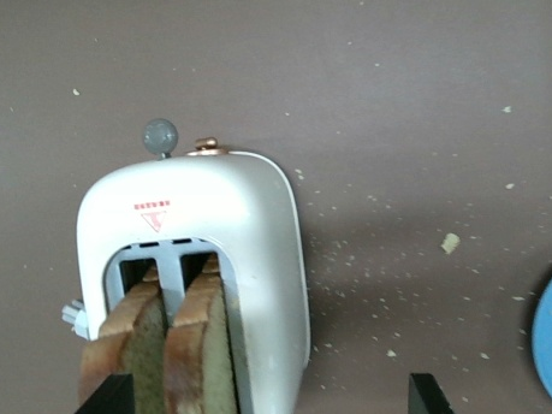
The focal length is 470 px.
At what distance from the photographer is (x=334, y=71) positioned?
42.9 centimetres

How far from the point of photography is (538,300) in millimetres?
424

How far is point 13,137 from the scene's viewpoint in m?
0.48

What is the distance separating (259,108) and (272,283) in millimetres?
199

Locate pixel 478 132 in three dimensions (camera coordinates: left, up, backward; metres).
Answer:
(-0.185, 0.068, -0.416)

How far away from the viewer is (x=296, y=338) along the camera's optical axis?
365 mm

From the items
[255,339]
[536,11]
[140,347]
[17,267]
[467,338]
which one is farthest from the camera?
[17,267]

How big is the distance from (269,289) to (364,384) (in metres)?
0.22

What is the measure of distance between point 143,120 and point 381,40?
0.24 m

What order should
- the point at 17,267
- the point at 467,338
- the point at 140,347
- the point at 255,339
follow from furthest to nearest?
the point at 17,267, the point at 467,338, the point at 255,339, the point at 140,347

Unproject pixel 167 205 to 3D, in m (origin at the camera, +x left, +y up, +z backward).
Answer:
(0.067, 0.001, -0.295)

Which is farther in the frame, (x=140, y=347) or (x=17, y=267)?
(x=17, y=267)

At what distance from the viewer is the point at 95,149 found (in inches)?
18.48

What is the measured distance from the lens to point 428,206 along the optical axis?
43.0cm

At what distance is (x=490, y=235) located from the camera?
42.4 centimetres

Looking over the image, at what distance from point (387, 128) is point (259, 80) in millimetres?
128

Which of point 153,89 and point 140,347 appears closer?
point 140,347

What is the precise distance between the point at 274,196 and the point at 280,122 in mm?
110

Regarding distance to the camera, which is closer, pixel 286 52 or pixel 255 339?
pixel 255 339

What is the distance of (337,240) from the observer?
0.45 metres

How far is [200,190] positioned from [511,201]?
11.53 inches

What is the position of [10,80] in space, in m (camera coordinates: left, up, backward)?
(0.263, 0.126, -0.475)

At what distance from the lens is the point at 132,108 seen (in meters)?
0.46
